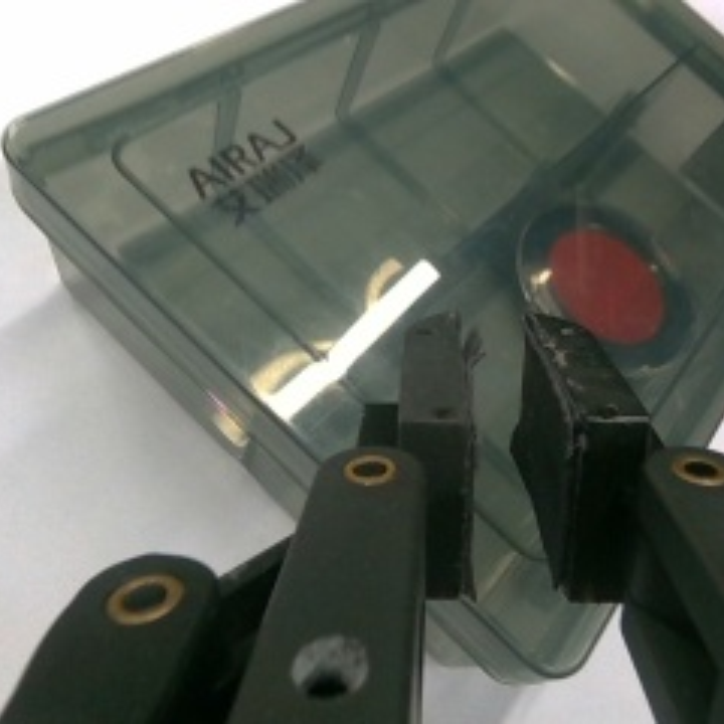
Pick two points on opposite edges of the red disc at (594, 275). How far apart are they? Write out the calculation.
True span ≈ 4.1 cm
Opposite edges: (555, 242), (658, 330)
Span in the image = √((658 − 555)² + (330 − 242)²) = 135 px
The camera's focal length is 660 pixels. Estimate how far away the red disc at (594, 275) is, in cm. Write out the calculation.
Distance = focal length × true span / span in the image = 660 × 4.1 / 135 = 20.0 cm
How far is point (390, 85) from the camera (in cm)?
21.6
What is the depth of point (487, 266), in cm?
19.6
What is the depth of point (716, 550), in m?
0.060
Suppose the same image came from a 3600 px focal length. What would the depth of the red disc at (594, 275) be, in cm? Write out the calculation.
Distance = focal length × true span / span in the image = 3600 × 4.1 / 135 = 109.3 cm
